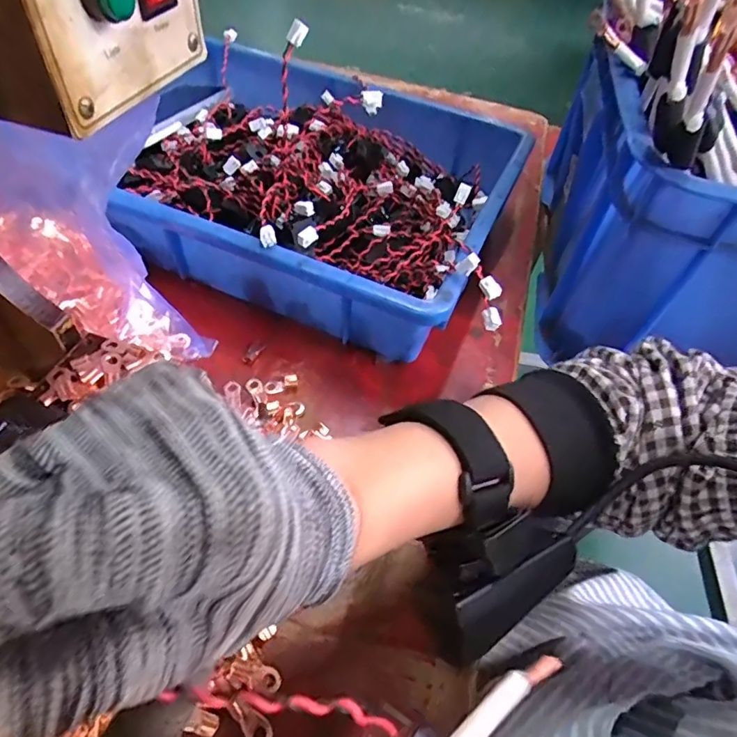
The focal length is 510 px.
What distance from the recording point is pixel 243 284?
40.4 cm

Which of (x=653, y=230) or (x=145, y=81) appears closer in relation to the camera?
(x=145, y=81)

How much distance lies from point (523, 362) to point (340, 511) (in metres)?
0.27

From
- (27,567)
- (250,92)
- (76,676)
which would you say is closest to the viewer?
(27,567)

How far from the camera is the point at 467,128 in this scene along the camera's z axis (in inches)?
19.92

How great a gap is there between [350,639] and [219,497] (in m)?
0.21

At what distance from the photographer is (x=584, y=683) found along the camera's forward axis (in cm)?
34.0

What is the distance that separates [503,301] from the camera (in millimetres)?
450

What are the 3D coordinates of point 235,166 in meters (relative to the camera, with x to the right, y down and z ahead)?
(-0.120, -0.182, 0.460)

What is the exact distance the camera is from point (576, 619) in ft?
1.33

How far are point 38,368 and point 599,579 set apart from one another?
47.3 cm

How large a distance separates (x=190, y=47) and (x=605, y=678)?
45.2 cm

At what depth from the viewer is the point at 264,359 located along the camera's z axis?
0.39 meters

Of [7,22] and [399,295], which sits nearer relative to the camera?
[7,22]

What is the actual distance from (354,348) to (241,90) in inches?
15.13

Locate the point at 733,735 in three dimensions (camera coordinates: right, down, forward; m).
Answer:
(0.162, 0.162, 0.225)

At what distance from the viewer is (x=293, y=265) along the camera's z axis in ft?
1.12

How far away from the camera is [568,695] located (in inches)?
13.17

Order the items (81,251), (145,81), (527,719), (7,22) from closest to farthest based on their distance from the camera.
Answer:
(7,22) → (145,81) → (527,719) → (81,251)

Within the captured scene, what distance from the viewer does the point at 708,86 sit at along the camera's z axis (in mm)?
254

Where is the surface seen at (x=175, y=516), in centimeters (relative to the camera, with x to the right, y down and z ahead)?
(-3.7, 2.8, 9.7)

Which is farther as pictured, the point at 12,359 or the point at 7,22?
the point at 12,359

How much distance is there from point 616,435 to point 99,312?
340mm
